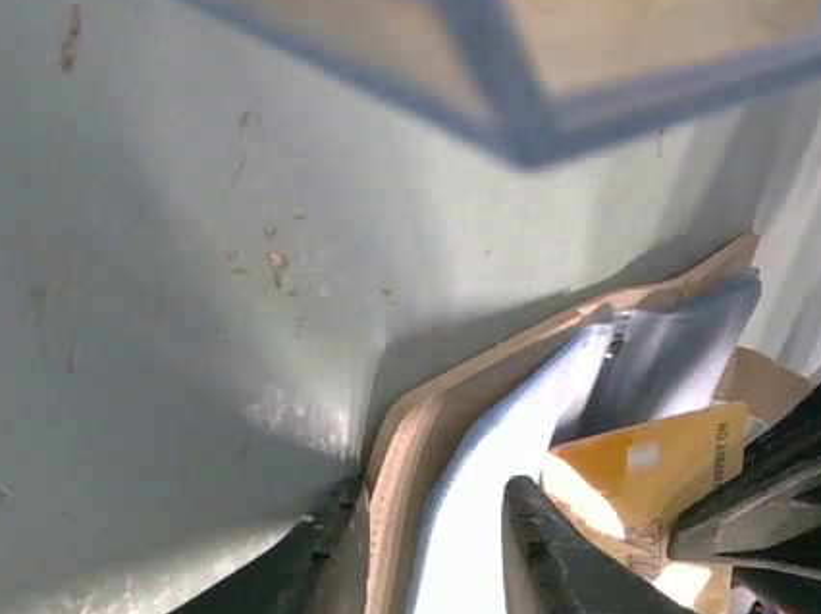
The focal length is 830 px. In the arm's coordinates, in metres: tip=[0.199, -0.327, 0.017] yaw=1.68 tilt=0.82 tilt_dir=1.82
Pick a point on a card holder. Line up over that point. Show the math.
Card holder: at (453, 524)
Going straight down, the gripper lands at: (394, 471)
Offset right in the image ≈ 0.014 m
Offset up in the image ≈ -0.029 m
Image right, in the arm's axes = (cos(yaw), sin(yaw)) = (cos(1.68), sin(1.68)) = (-0.109, 0.994)
Image up, in the arm's axes = (-sin(yaw), cos(yaw)) = (-0.994, -0.109)
Move = offset right * image right + offset up * image up = 0.014 * (-0.109, 0.994) + (-0.029) * (-0.994, -0.109) = (0.027, 0.017) m
Goal = tip + move = (0.199, -0.327) + (0.027, 0.017) = (0.226, -0.310) m
Length of the move = sqrt(0.027^2 + 0.017^2) = 0.032 m
Lined up before moving (within 0.02 m)? 0.032 >= 0.02, so no
